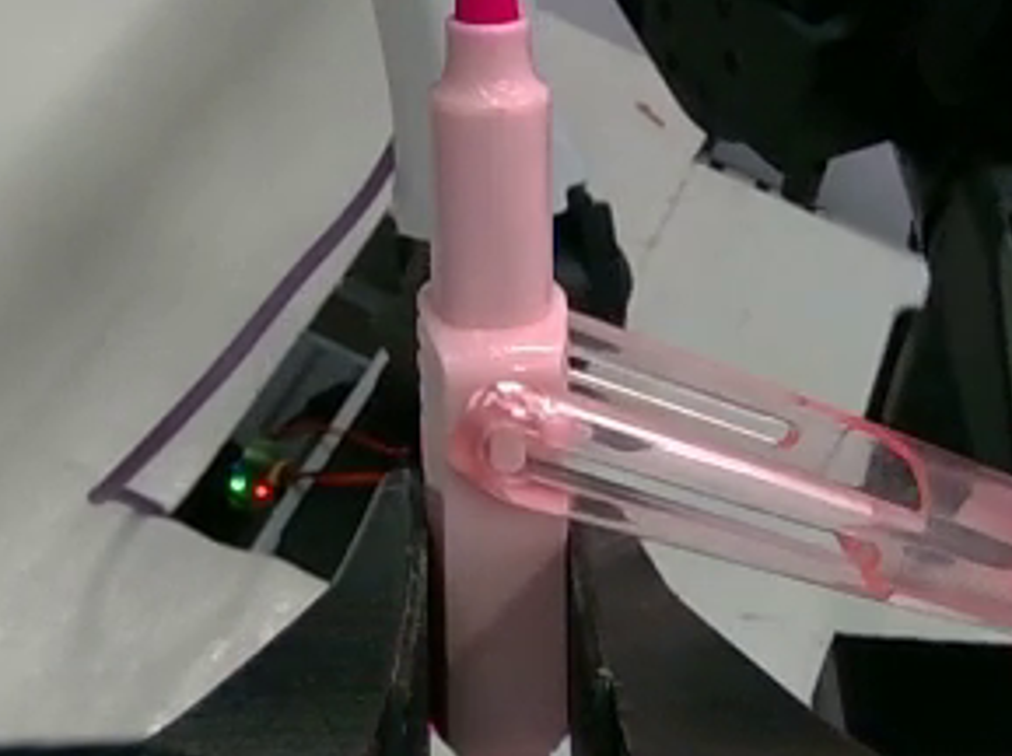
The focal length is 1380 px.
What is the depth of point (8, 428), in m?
0.588
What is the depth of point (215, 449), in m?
0.604
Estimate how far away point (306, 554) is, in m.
0.581
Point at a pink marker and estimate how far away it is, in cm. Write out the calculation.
Location: (491, 309)
Endpoints: (421, 358), (565, 358)
Apparent size = 565 - 421 = 144 px
Physical size ≈ 1.2 cm
Depth = focal length × physical size / apparent size = 1380 × 1.2 / 144 = 11.5 cm
